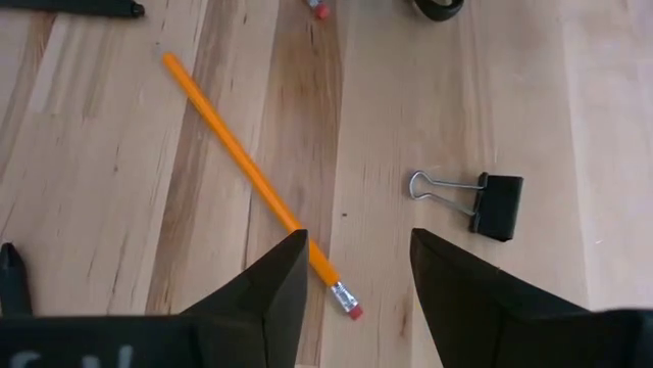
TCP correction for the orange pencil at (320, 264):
1.6 centimetres to the left / 3.8 centimetres down.
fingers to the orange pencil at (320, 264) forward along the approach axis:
4.3 centimetres.
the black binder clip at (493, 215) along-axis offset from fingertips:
5.5 centimetres.
